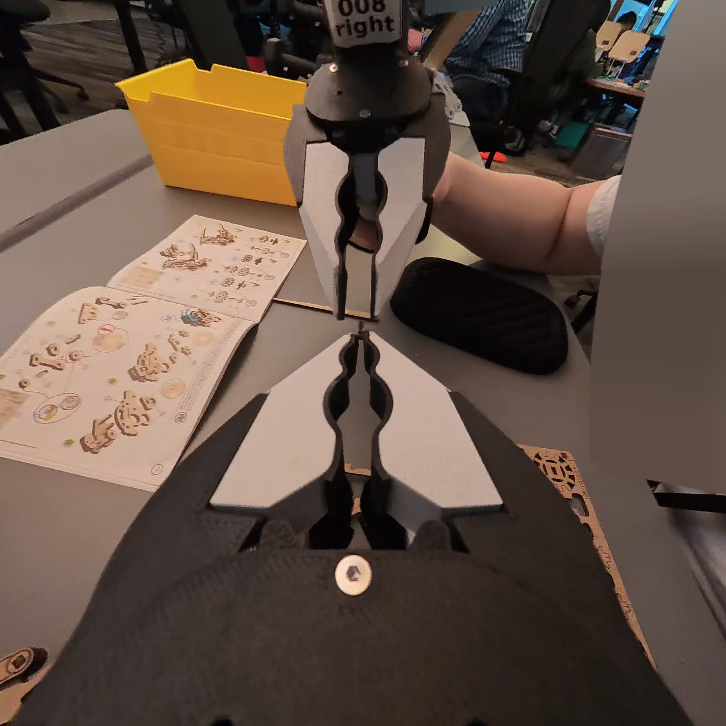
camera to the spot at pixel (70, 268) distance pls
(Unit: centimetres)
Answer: 28.4 cm
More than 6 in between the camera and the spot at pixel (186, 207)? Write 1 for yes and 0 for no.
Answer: 1
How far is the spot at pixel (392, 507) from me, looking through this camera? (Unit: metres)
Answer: 0.072 m
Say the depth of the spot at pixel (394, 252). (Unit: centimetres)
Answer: 15.3 cm
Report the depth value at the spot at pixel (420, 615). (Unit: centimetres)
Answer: 4.6 cm
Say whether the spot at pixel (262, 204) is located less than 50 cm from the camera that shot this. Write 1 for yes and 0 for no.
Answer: 1
